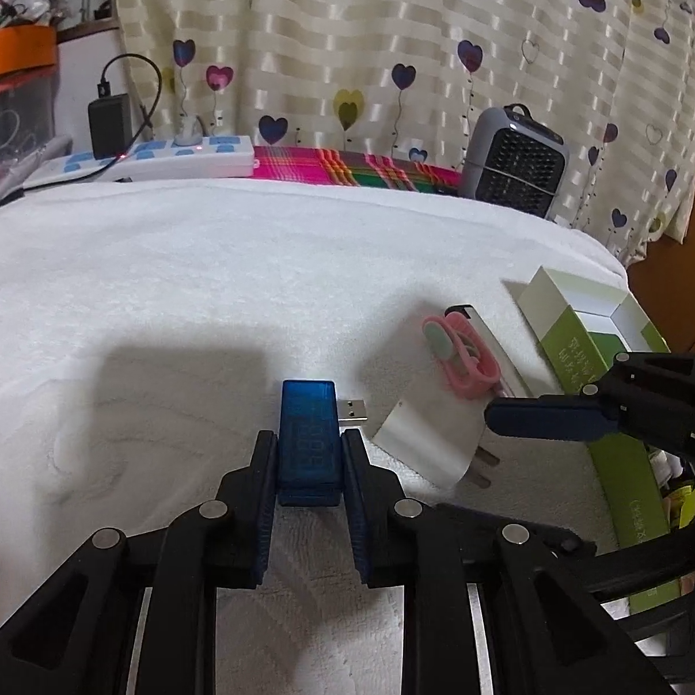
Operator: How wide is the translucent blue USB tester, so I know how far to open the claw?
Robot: Just about 2.0 centimeters.
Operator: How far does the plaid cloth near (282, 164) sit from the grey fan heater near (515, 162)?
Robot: I get 25.9 centimeters.
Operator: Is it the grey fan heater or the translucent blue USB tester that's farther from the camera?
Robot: The grey fan heater is more distant.
